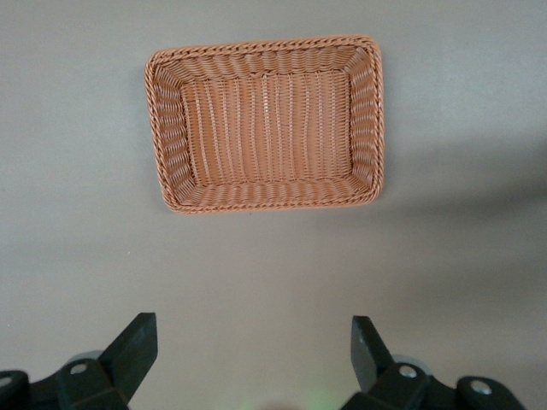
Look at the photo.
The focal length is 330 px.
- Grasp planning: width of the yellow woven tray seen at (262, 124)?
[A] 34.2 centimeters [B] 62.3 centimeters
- A
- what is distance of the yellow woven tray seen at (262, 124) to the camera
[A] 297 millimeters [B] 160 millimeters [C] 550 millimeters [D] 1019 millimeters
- C
